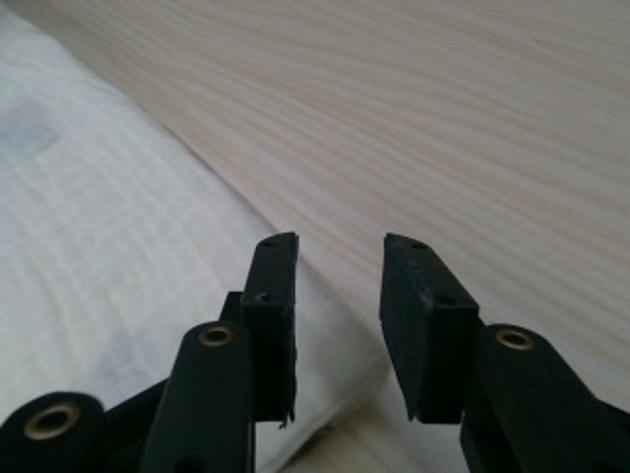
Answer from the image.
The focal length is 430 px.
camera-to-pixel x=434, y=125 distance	0.190 meters
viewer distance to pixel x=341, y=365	0.133 meters
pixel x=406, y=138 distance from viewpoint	0.186 meters
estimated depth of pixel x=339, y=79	0.210 meters
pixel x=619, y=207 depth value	0.162 meters
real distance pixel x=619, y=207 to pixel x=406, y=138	0.083 meters
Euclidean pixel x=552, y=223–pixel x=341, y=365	0.094 meters
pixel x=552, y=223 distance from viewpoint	0.160 meters
